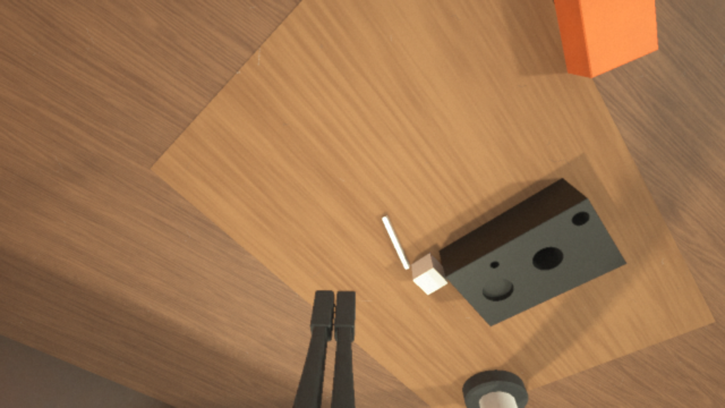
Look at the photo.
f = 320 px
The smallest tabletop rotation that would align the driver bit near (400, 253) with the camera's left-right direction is 67 degrees.
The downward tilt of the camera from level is 62 degrees.
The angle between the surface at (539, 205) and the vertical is 0 degrees.
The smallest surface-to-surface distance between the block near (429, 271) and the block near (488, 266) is 1cm.
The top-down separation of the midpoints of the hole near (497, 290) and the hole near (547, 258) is 6cm.
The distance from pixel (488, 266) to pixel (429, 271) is 6cm.
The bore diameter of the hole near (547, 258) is 3cm.
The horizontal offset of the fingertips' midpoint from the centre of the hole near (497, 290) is 20cm.
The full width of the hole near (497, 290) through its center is 3cm.
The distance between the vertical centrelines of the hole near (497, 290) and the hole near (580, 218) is 10cm.
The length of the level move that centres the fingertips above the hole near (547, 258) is 21cm.
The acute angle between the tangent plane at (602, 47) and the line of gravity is 90 degrees.
